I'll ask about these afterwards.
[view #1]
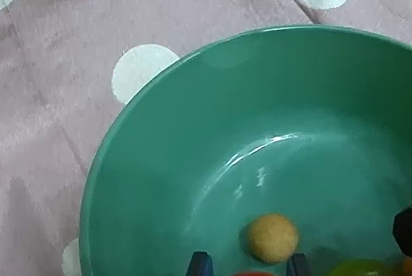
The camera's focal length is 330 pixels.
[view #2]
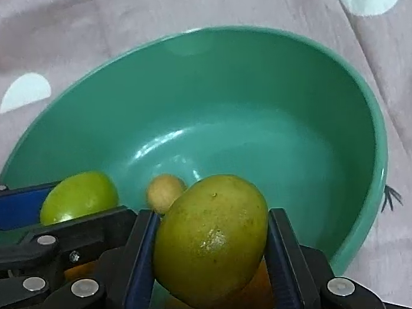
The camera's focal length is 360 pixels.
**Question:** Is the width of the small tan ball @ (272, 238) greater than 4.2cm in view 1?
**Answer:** No.

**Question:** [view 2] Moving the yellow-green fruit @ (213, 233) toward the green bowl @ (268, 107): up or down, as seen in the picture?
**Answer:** Up.

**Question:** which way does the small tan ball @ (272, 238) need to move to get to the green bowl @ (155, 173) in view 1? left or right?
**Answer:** Left.

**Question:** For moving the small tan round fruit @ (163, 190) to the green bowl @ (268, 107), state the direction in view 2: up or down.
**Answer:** Up.

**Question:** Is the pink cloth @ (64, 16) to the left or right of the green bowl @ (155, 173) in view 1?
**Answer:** Left.

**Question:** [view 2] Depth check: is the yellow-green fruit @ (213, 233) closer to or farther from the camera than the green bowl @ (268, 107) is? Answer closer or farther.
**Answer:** Closer.

